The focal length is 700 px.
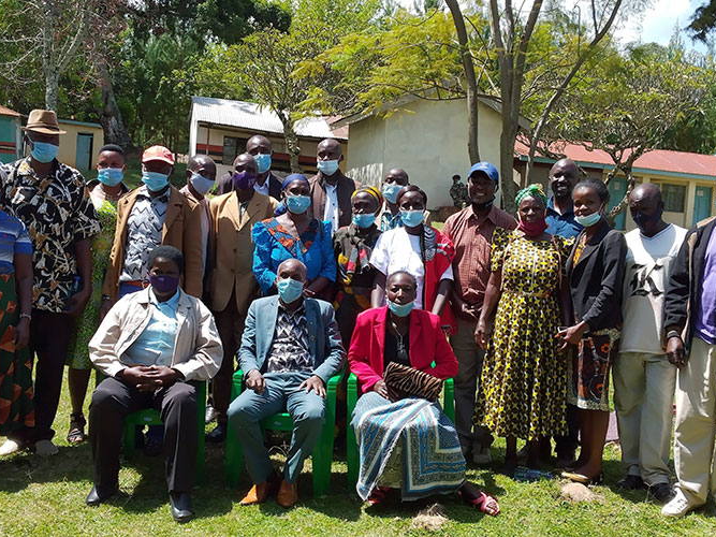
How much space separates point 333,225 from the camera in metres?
6.25

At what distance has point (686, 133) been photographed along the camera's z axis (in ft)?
124

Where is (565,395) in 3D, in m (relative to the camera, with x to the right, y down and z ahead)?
(1.42, 0.87, 4.88)

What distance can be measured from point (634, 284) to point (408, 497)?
207 cm

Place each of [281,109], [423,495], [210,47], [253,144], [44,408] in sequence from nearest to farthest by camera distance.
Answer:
[423,495]
[44,408]
[253,144]
[281,109]
[210,47]

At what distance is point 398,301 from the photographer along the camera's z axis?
4.68m

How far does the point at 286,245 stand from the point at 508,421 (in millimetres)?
2051

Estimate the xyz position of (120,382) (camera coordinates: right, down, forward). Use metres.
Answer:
(-1.54, 0.74, 4.47)

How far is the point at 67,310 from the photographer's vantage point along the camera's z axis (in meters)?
5.04

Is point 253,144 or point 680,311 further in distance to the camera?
point 253,144

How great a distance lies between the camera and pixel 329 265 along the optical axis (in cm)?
546

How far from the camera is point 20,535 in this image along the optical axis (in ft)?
12.7

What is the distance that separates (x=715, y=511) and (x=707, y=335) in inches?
44.5

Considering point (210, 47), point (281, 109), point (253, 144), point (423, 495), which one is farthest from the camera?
point (210, 47)

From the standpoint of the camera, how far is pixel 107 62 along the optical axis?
26.6 m

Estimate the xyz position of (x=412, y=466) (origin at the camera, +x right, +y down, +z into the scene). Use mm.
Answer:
(332, 1208, 4290)

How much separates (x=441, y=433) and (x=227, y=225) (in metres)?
2.48

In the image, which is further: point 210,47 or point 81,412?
point 210,47

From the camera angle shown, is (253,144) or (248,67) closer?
(253,144)

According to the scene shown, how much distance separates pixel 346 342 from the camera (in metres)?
5.53

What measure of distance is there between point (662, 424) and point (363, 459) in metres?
2.00

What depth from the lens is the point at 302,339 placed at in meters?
4.90

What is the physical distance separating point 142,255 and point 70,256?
549 mm
